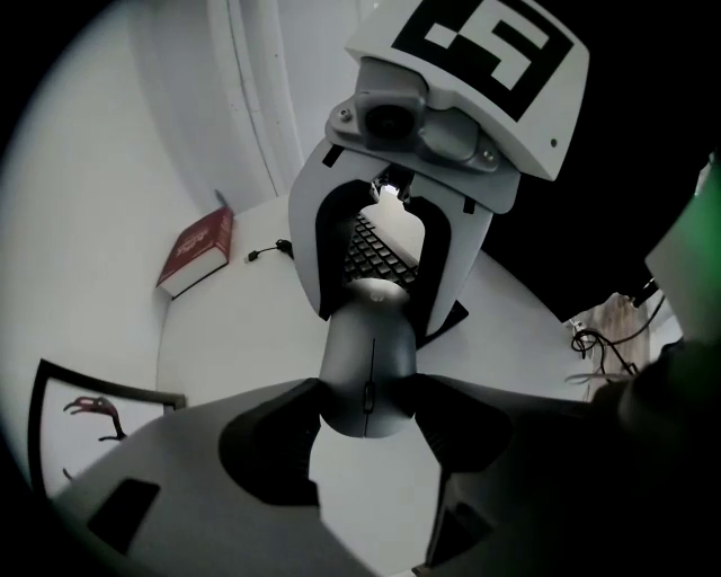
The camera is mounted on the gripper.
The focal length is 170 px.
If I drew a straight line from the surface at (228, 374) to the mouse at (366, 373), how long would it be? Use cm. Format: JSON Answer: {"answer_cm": 20.9}
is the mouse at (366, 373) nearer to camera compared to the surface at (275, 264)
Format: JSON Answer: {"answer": true}
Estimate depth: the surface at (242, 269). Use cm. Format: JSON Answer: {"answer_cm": 28.3}
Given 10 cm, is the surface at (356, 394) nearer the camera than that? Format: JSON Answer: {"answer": true}
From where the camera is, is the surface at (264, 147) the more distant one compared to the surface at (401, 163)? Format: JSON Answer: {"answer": true}
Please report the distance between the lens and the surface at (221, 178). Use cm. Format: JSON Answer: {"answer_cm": 67.1}
